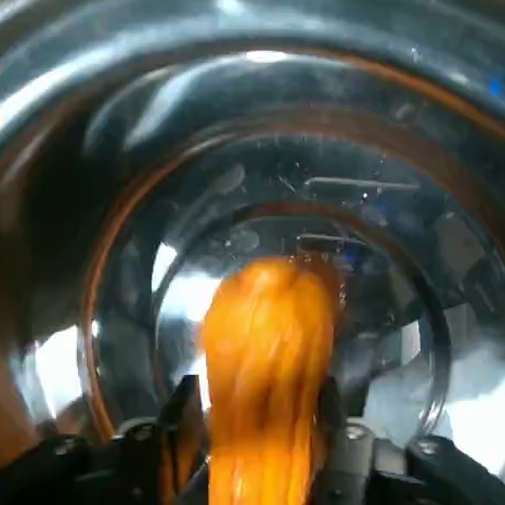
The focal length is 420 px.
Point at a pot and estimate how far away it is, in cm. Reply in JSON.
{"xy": [455, 149], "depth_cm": 17.3}
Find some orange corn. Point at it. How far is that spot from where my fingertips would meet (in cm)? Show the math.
Where the fingertips would meet: at (260, 393), depth ~ 15.6 cm
Orange corn: at (260, 342), depth ~ 12.9 cm
Forward = object depth - fingertip depth = 12.9 - 15.6 = -2.7 cm
Right of the fingertips ~ 0.2 cm
Down from the fingertips ~ -2.5 cm
Total distance = sqrt(forward**2 + right**2 + down**2) = sqrt((-2.7)**2 + 0.2**2 + (-2.5)**2) = 3.7 cm
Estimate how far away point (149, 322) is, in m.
0.208
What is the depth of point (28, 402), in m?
0.187
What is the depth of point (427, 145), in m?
0.179
